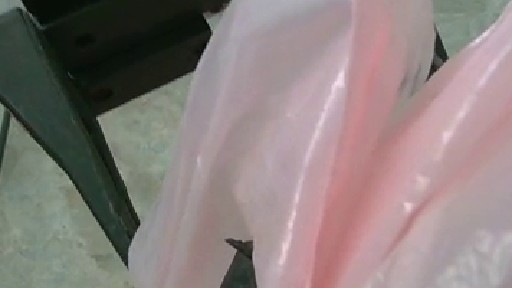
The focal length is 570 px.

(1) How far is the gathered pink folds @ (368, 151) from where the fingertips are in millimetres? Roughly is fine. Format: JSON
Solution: {"estimate_mm": 27}
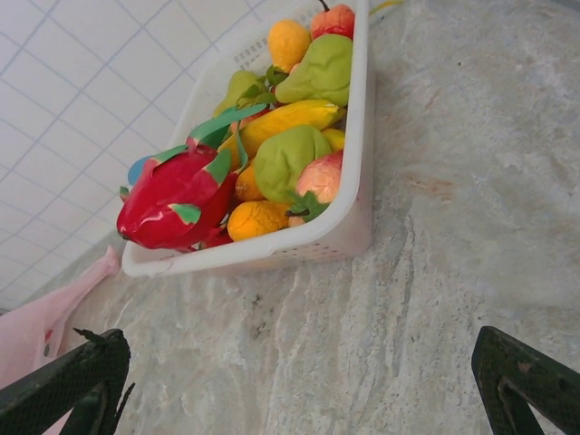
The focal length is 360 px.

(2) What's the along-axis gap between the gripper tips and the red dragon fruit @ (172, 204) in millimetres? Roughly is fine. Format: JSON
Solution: {"estimate_mm": 208}
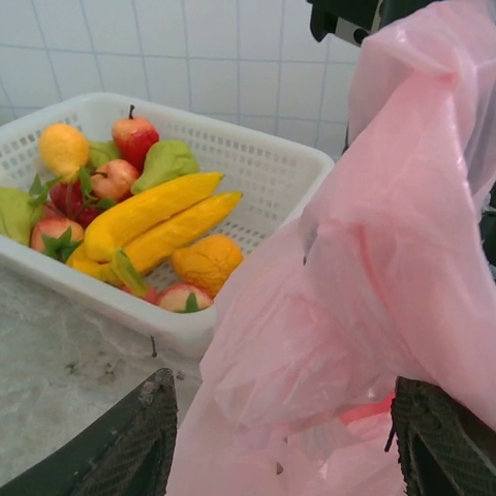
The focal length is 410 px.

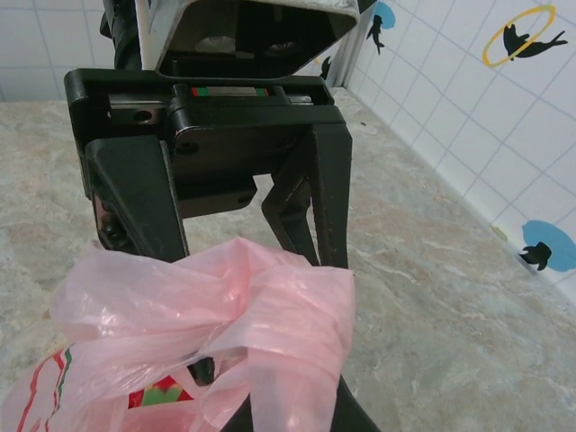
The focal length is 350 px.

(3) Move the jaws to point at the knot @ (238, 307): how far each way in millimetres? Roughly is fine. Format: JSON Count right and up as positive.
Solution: {"right_mm": -17, "up_mm": 8}
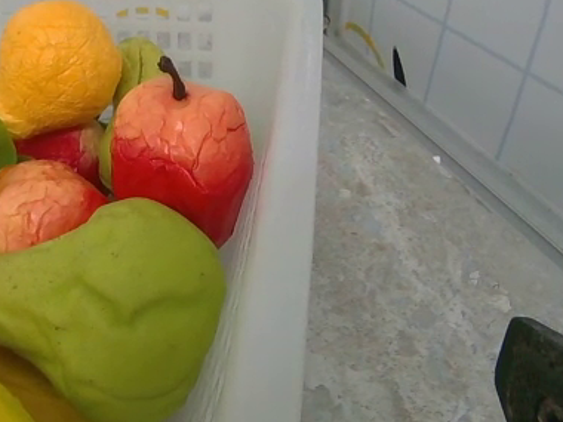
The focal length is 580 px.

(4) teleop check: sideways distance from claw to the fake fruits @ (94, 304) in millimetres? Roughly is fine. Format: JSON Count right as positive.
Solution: {"right_mm": -32}
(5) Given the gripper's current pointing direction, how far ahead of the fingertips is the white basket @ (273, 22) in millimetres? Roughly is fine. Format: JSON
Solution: {"estimate_mm": 188}
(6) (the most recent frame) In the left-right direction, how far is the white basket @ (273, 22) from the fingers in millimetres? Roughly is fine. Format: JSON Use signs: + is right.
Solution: {"right_mm": 27}
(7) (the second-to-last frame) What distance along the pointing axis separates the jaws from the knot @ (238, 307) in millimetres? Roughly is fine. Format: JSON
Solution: {"estimate_mm": 6}
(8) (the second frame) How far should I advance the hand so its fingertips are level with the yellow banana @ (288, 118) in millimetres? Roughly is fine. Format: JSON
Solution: {"estimate_mm": 292}
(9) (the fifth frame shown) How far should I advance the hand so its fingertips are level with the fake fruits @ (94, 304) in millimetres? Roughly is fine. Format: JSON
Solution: {"estimate_mm": 50}
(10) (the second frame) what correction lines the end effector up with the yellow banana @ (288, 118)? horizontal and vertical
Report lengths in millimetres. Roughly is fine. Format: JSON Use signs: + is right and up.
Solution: {"right_mm": -11, "up_mm": 7}
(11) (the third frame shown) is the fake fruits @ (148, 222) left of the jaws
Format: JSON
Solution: {"estimate": true}
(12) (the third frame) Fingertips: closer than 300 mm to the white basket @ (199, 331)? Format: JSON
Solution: {"estimate": true}
